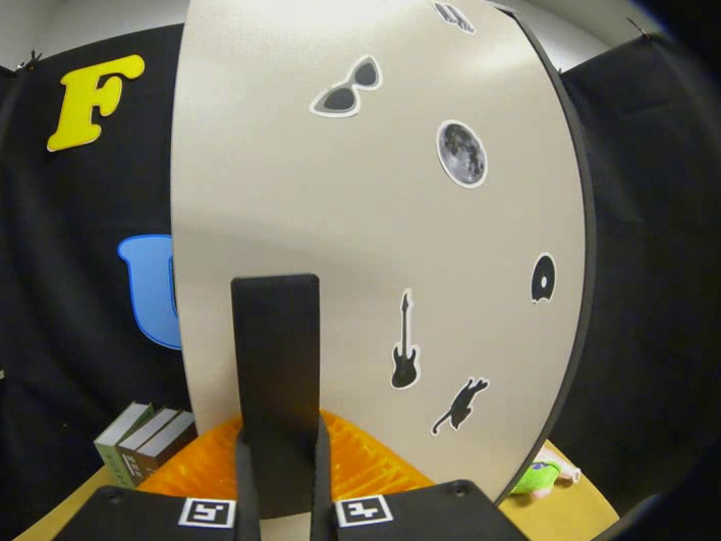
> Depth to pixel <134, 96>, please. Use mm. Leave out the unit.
537
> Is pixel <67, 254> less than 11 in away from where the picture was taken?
No.
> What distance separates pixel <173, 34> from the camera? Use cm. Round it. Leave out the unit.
54
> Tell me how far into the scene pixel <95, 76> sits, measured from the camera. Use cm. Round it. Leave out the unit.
49
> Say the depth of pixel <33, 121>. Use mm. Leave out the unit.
455
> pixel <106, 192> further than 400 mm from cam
Yes.
